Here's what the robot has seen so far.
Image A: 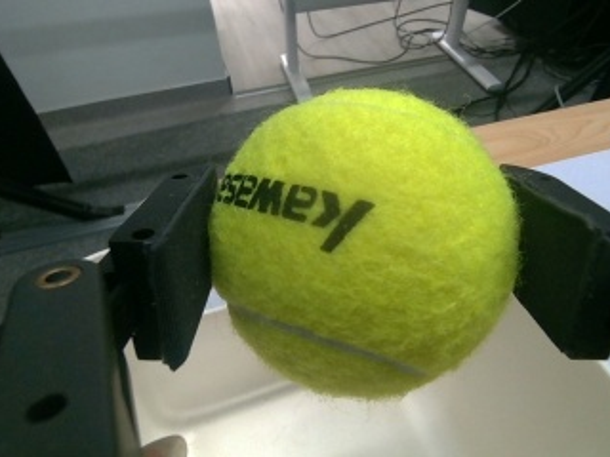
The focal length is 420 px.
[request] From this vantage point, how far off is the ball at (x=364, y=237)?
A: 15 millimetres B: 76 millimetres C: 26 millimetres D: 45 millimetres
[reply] B
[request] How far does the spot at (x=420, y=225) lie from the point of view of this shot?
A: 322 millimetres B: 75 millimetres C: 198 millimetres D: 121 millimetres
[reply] B
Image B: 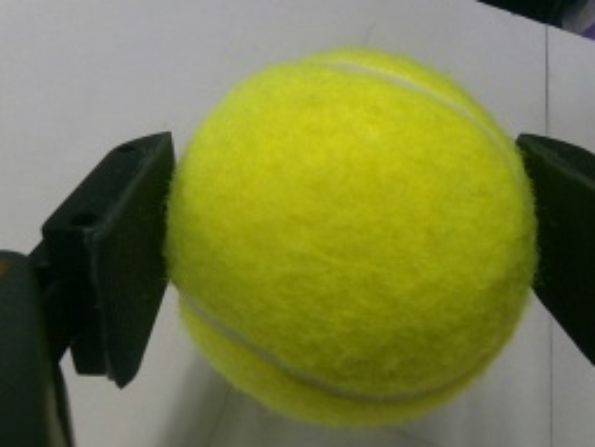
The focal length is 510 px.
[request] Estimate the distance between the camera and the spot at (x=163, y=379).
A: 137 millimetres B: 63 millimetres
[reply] A
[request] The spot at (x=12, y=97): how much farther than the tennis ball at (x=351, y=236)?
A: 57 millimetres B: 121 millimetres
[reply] B
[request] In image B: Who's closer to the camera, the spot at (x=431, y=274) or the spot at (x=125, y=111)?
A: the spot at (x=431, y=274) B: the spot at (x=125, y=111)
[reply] A
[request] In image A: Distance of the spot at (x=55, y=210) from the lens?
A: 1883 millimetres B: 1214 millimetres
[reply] B
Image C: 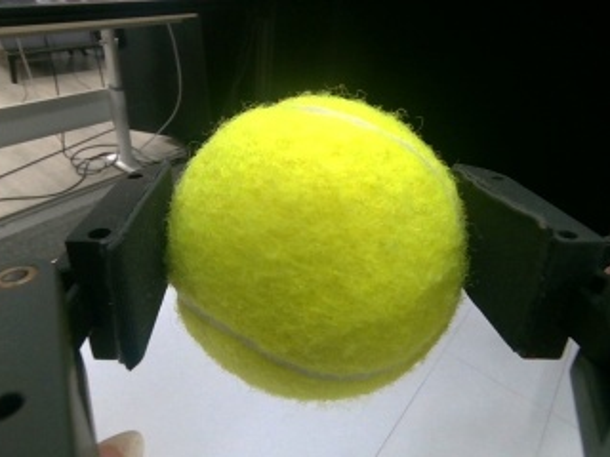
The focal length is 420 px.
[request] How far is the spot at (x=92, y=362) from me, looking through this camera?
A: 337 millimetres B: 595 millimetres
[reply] A
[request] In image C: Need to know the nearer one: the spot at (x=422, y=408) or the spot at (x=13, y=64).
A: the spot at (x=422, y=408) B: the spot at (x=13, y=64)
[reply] A
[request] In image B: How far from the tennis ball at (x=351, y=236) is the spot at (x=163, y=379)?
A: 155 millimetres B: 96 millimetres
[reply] B
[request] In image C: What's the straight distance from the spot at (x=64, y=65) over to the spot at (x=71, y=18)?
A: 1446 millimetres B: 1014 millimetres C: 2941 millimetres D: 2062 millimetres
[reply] C
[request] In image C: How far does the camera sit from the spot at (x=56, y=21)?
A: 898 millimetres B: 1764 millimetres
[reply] A
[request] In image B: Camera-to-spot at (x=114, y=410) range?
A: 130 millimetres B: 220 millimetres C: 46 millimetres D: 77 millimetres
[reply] A
